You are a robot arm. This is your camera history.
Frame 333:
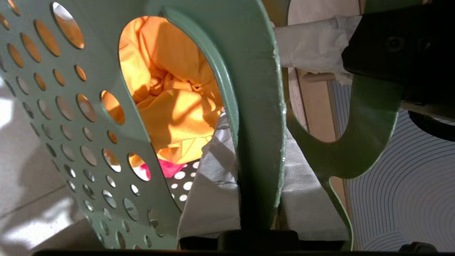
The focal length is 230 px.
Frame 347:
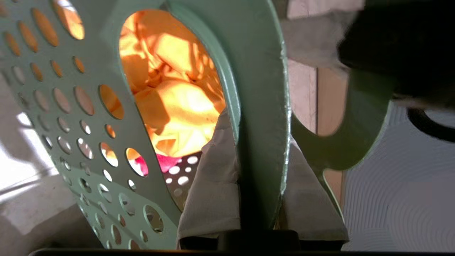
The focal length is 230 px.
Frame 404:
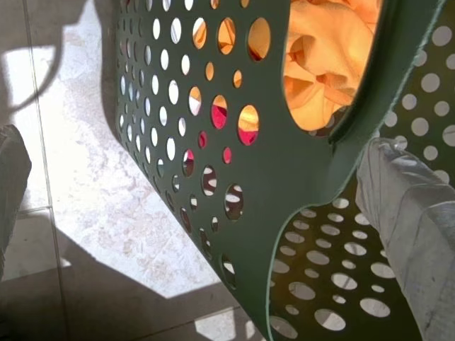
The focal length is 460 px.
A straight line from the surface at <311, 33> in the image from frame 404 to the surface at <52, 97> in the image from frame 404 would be twenty-seven centimetres long.
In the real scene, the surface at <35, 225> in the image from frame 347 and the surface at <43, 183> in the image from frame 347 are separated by seven centimetres, point to point.
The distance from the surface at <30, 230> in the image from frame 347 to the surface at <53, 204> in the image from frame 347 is five centimetres.
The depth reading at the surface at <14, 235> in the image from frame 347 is thirty-five centimetres.
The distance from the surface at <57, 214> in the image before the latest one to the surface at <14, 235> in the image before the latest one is six centimetres.
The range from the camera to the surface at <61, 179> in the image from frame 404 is fifty centimetres.
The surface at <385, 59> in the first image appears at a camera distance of eleven centimetres.
